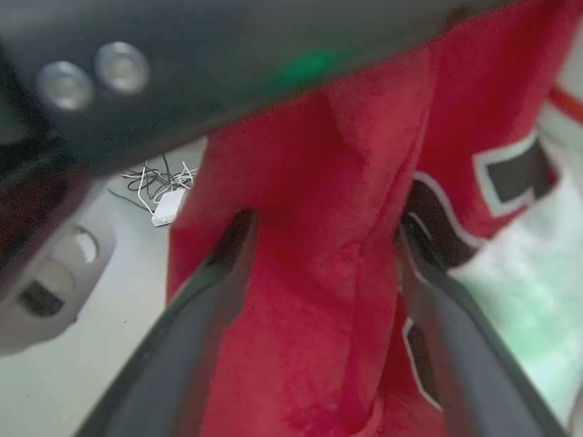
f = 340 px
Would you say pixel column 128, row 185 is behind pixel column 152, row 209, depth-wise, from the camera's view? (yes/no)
yes
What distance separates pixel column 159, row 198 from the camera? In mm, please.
Approximately 1430 mm.
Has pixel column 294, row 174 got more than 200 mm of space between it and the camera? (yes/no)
no
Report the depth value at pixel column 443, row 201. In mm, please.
The camera is 82 mm from pixel column 443, row 201.
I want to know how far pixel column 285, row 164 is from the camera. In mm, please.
I'd say 97 mm.
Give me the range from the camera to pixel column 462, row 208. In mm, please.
I'd say 78 mm.
